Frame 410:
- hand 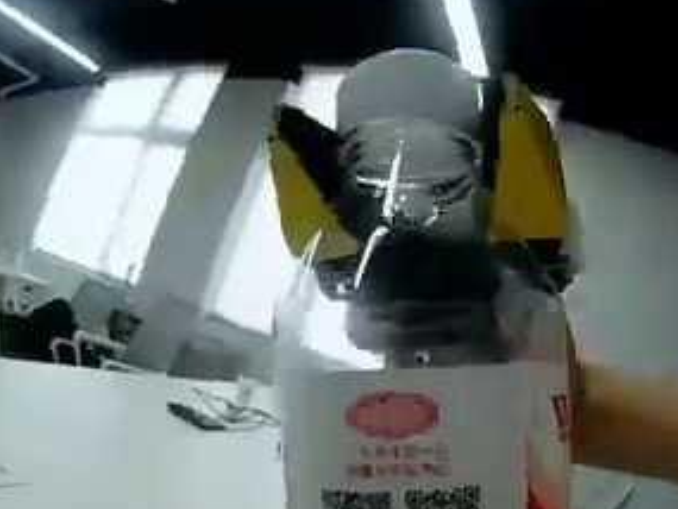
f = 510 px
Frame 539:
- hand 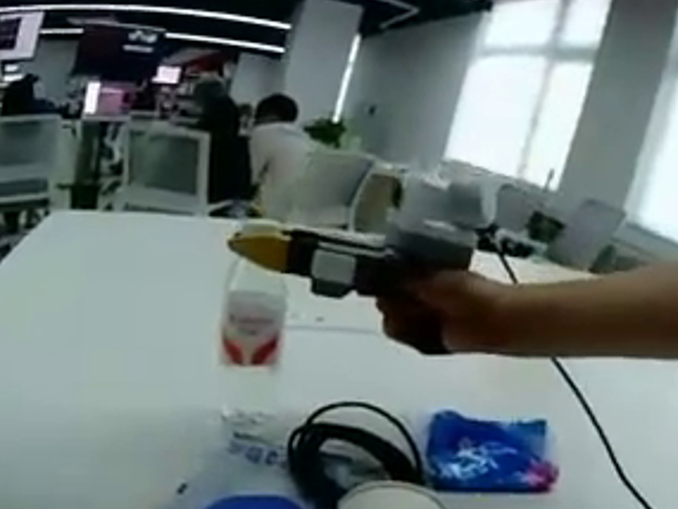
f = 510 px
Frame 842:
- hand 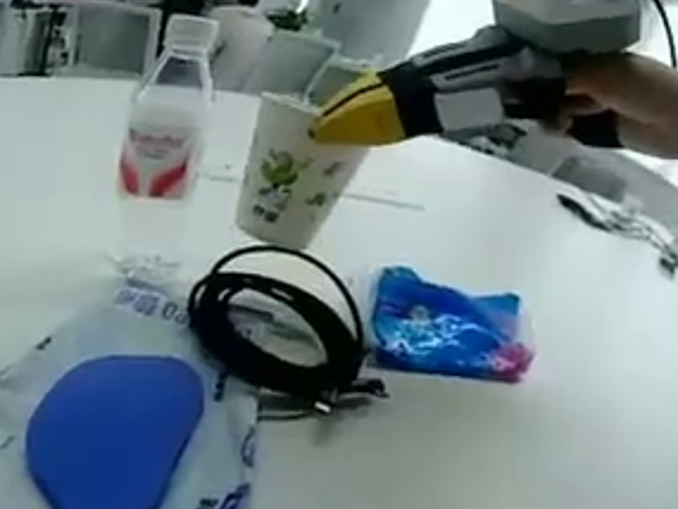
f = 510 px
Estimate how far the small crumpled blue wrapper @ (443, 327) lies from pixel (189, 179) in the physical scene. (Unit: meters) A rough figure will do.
0.2 m
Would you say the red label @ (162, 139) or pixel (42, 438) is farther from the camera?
the red label @ (162, 139)
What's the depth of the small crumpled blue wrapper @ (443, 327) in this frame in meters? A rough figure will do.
0.4 m
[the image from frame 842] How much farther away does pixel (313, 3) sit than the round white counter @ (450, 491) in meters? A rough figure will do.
5.8 m
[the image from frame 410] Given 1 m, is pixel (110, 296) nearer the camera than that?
no
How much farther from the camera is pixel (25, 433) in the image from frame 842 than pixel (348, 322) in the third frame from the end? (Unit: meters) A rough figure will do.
0.1 m
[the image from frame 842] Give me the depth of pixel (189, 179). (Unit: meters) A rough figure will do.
0.3 m
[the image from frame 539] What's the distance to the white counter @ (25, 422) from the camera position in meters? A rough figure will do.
0.4 m
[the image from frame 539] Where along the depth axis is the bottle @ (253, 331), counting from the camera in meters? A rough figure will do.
0.4 m
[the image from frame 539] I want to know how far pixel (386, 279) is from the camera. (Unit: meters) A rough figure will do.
0.4 m
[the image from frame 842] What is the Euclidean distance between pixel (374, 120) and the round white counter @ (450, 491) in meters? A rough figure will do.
0.2 m
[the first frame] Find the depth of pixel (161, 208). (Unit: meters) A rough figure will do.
3.6 m
